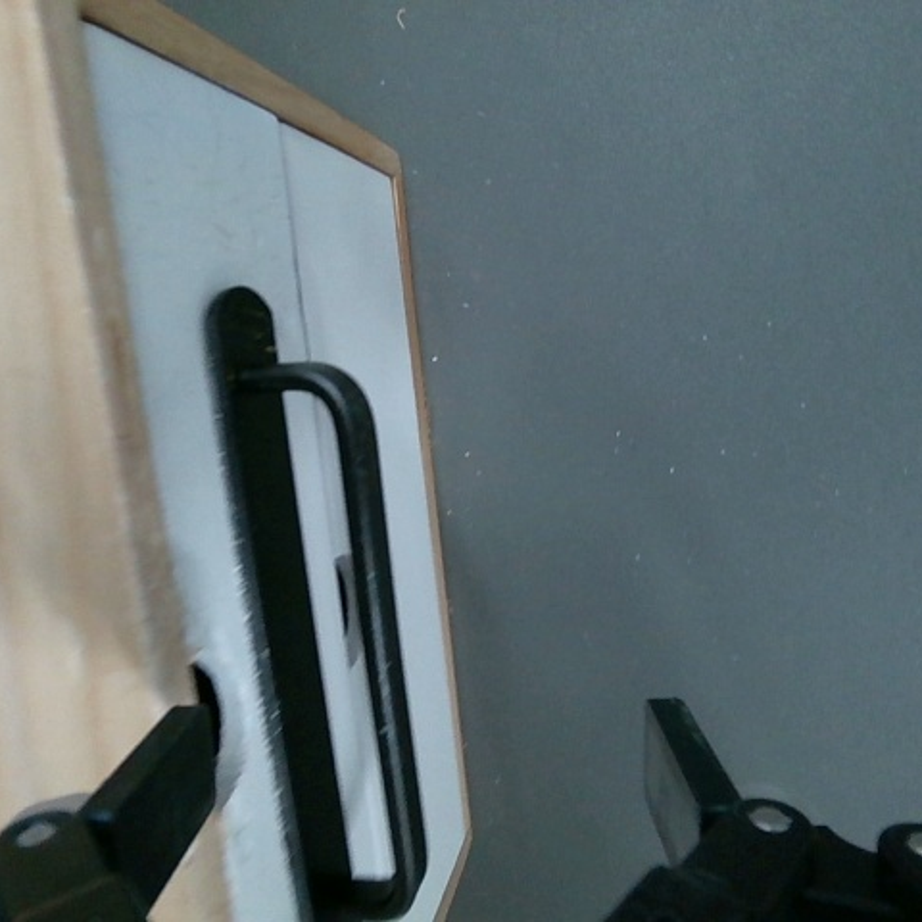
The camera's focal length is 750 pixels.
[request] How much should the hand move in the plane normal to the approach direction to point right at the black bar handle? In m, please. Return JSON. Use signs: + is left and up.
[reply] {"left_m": 0.030, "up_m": 0.083}
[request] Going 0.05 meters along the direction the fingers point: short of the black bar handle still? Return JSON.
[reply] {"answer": false}
